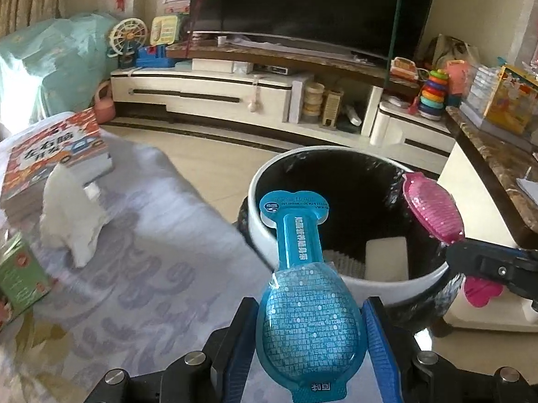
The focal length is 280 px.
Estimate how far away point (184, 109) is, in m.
1.247
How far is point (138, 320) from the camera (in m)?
0.155
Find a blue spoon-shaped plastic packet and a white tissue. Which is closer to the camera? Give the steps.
Blue spoon-shaped plastic packet: pixel (311, 333), depth ~ 9.9 cm
White tissue: pixel (73, 219), depth ~ 16.5 cm
Compare the depths: 9.9 < 16.5
Answer: blue spoon-shaped plastic packet
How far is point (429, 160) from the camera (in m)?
1.192
